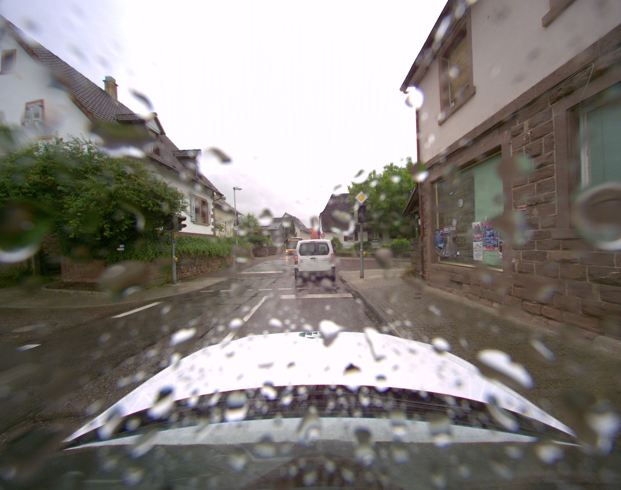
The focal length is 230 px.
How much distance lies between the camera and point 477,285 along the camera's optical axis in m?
5.03

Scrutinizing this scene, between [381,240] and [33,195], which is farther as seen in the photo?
[381,240]

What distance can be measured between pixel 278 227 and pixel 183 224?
41.8 meters

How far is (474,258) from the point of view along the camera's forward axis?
5.43 m

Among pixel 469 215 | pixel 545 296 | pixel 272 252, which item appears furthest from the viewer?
pixel 272 252

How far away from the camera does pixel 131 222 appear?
7887 mm

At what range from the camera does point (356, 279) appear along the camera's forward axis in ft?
32.9

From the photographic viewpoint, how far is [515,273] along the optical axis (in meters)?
4.06

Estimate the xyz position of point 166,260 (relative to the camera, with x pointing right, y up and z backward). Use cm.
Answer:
(-658, -75, -1027)

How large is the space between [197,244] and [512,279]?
13697 millimetres

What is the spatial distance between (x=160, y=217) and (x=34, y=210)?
3425 millimetres

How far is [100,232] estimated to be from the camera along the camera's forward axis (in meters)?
7.52

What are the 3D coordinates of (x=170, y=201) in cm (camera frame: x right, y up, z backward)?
(-548, 159, -881)

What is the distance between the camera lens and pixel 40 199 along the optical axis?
22.7 feet

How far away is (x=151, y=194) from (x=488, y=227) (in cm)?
1038

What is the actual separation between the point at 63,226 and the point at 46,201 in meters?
0.78

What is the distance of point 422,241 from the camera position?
739 cm

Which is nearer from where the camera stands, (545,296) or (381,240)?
(545,296)

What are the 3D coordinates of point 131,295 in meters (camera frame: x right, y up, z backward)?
(-6.25, -1.76, -7.91)

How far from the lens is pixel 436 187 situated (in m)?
6.93

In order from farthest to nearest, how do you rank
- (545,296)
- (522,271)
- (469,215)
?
(469,215), (522,271), (545,296)

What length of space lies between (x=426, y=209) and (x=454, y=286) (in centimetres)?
245

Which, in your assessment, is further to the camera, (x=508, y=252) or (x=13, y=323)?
(x=13, y=323)
